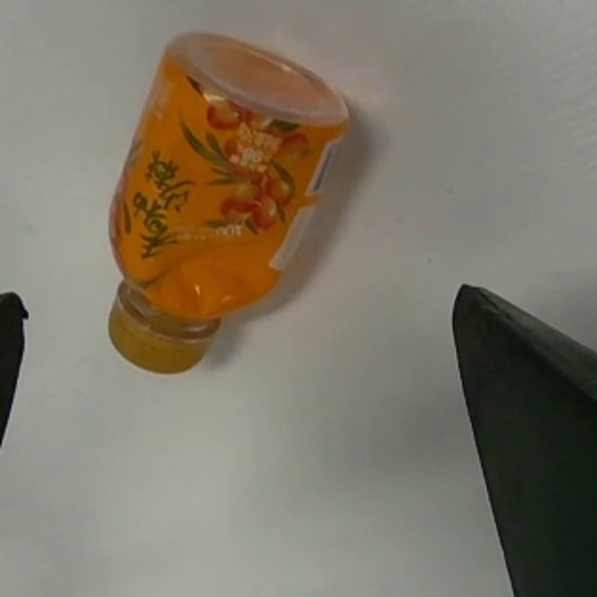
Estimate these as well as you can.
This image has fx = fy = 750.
Prompt: gripper aperture needed for the orange bottle @ x=242, y=128 in m? Round it.
Response: About 0.06 m

Prompt: Give me a length estimate for the orange bottle @ x=242, y=128. Give it in m. Round it.
Response: About 0.12 m

